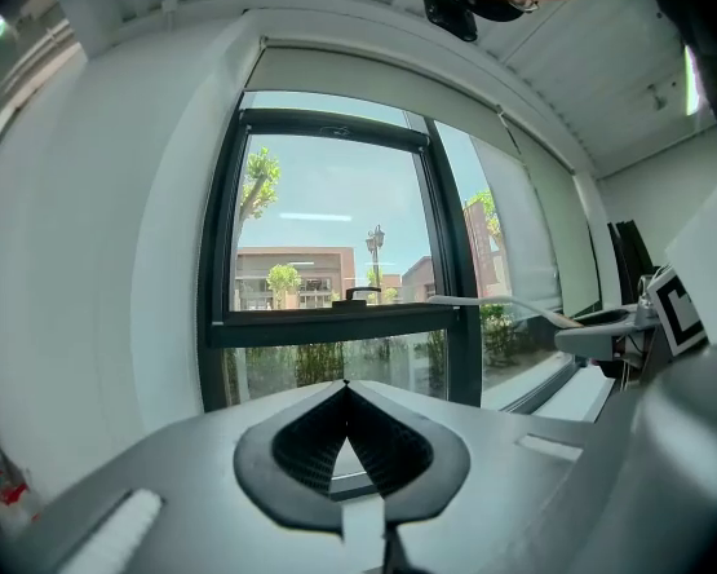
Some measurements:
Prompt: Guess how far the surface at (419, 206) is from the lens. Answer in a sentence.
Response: Along the camera's viewing axis, the surface at (419, 206) is 0.806 meters out.

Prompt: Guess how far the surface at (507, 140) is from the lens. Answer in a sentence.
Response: Along the camera's viewing axis, the surface at (507, 140) is 1.031 meters out.

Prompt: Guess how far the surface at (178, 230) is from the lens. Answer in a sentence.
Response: Along the camera's viewing axis, the surface at (178, 230) is 0.346 meters out.

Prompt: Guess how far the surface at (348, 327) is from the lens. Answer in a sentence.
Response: Along the camera's viewing axis, the surface at (348, 327) is 0.591 meters out.

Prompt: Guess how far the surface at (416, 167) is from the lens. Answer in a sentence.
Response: Along the camera's viewing axis, the surface at (416, 167) is 0.827 meters out.

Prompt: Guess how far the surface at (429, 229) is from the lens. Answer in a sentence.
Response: Along the camera's viewing axis, the surface at (429, 229) is 0.796 meters out.

